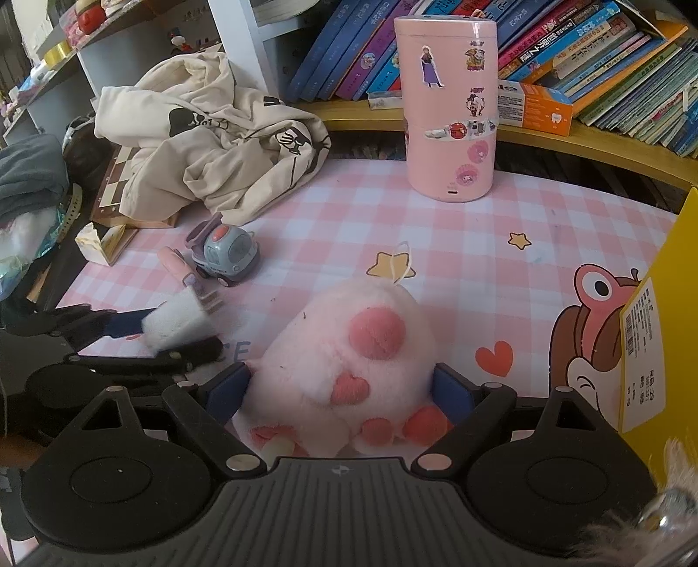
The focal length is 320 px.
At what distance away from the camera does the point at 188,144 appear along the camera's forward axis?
28.3cm

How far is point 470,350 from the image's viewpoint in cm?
18.7

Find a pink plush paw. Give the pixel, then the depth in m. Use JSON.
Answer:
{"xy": [349, 348], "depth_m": 0.109}

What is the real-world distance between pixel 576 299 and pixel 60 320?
1.203 feet

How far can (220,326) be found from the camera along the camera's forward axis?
0.235 metres

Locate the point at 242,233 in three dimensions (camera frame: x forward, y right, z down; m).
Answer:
(0.246, -0.074, -0.045)

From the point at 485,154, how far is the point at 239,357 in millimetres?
250

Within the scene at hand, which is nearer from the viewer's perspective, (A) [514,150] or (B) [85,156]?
(A) [514,150]

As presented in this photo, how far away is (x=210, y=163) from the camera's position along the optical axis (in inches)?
11.54

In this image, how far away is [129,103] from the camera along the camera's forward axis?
253mm

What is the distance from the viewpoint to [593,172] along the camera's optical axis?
308 millimetres

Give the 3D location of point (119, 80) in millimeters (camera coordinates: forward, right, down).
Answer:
(457, -453, -437)

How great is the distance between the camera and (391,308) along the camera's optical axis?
11.7 cm

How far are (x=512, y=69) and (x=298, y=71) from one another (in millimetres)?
270

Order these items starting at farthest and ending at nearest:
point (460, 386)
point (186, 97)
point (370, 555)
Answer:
point (186, 97)
point (460, 386)
point (370, 555)

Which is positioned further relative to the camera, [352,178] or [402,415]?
[352,178]

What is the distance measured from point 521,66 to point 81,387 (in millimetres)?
470

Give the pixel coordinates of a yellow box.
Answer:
(663, 313)

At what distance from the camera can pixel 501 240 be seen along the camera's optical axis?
0.776ft
